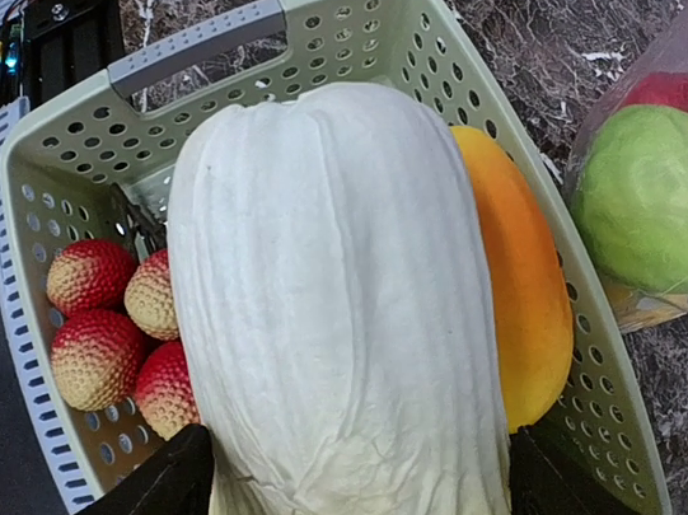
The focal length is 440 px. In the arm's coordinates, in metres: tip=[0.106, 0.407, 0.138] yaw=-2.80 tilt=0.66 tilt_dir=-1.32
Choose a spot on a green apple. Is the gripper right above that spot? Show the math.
Green apple: at (660, 195)
Going straight down, the gripper lands at: (361, 452)
Error right in the picture ≈ 0.105 m
Error up in the picture ≈ 0.069 m
Picture right, in the arm's axes = (cos(yaw), sin(yaw)) = (cos(-2.80), sin(-2.80)) = (-0.942, -0.335)
Picture up, in the arm's axes = (-sin(yaw), cos(yaw)) = (0.335, -0.942)
Move = error right * picture right + error up * picture up = 0.105 * (-0.942, -0.335) + 0.069 * (0.335, -0.942) = (-0.076, -0.100) m
Target = tip + move = (0.106, 0.407) + (-0.076, -0.100) = (0.030, 0.307) m
Distance to move = sqrt((-0.076)^2 + (-0.100)^2) = 0.126 m
Lined up (within 0.02 m)? 0.126 >= 0.02, so no
